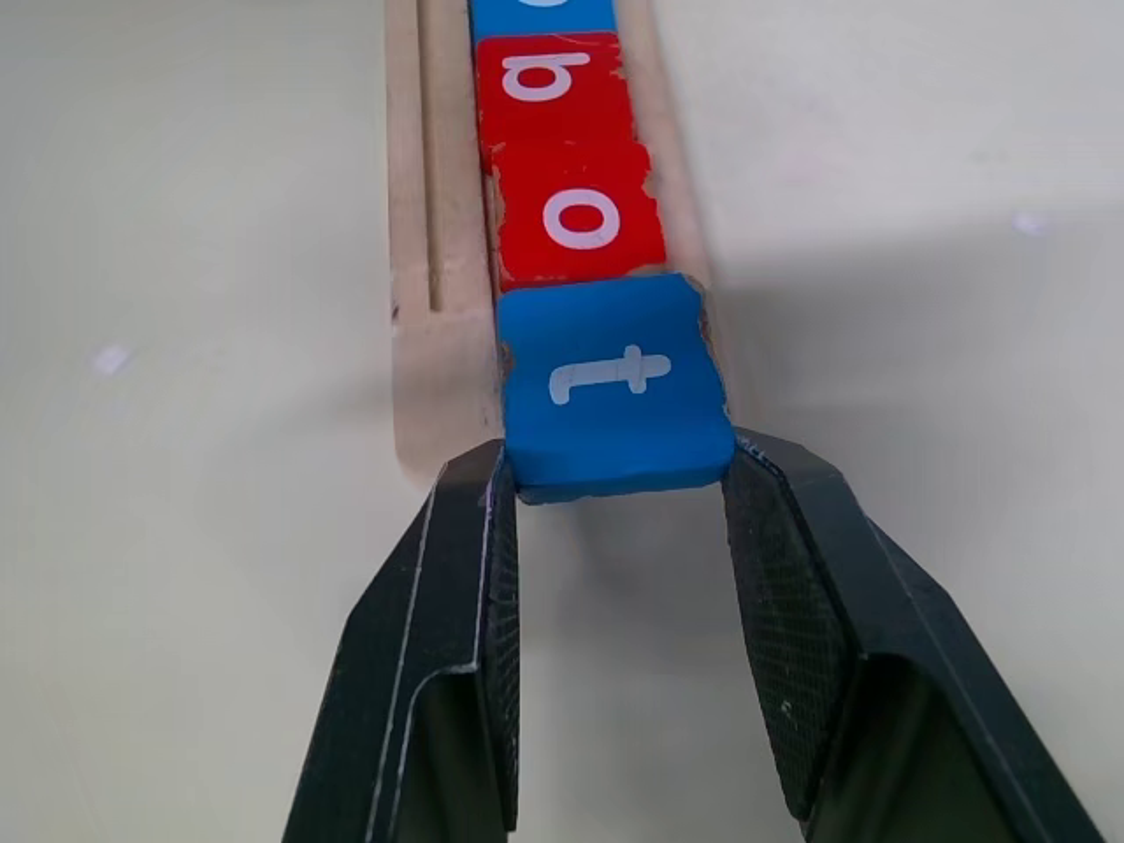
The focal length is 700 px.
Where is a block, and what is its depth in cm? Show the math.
Position in the image: (615, 399)
Opposite edges: (505, 399), (718, 376)
Apparent size = √((718 − 505)² + (399 − 376)²) = 214 px
True size ≈ 3.0 cm
Depth = focal length × true size ÷ apparent size = 700 × 3.0 ÷ 214 = 9.8 cm
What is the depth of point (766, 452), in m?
0.08
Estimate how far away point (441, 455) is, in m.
0.11
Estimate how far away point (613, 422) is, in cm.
9.4
